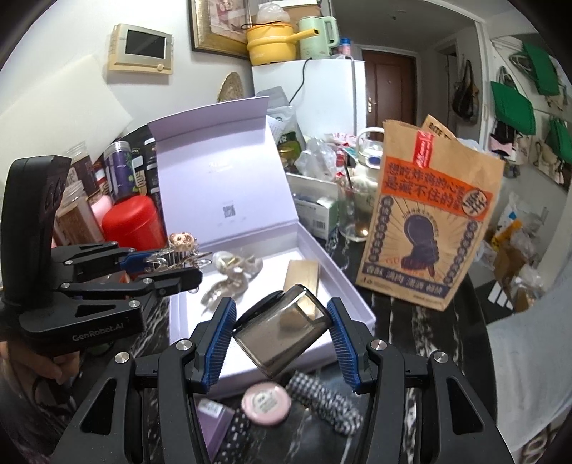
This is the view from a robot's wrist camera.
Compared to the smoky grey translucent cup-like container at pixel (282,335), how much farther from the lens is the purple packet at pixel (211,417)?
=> Roughly 6.4 centimetres.
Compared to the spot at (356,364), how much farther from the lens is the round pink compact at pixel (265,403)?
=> Roughly 11.1 centimetres.
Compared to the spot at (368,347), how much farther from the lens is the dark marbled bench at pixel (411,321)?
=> Roughly 18.4 centimetres.
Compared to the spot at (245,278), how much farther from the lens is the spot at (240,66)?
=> Roughly 48.6 centimetres.
